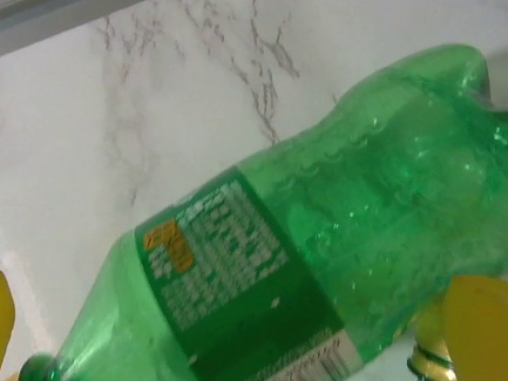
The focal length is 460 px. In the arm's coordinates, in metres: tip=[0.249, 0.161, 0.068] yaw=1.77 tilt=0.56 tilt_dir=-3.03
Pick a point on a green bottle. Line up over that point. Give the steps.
Green bottle: pixel (318, 263)
Spot straight below the gripper: (227, 296)
Error right in the picture ≈ 0.020 m
Error up in the picture ≈ 0.007 m
Picture right, in the arm's axes = (cos(yaw), sin(yaw)) = (cos(1.77), sin(1.77)) = (-0.198, 0.980)
Picture up, in the arm's axes = (-sin(yaw), cos(yaw)) = (-0.980, -0.198)
Move = error right * picture right + error up * picture up = 0.020 * (-0.198, 0.980) + 0.007 * (-0.980, -0.198) = (-0.011, 0.018) m
Target = tip + move = (0.249, 0.161) + (-0.011, 0.018) = (0.238, 0.179) m
Distance to move = sqrt((-0.011)^2 + 0.018^2) = 0.021 m
Lined up already (within 0.02 m)? 0.021 >= 0.02, so no
